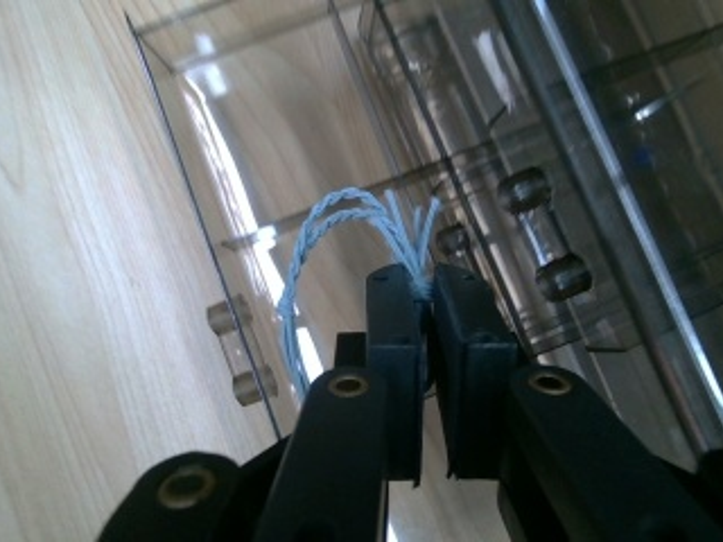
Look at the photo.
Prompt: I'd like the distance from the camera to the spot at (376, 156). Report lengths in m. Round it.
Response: 0.22 m

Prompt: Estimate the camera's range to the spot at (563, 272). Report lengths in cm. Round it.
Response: 13 cm

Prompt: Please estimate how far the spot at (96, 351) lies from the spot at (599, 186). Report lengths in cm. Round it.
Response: 19 cm

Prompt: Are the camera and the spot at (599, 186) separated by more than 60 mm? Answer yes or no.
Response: Yes

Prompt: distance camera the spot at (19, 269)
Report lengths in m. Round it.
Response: 0.20 m

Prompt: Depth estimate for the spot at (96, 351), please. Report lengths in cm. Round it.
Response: 20 cm

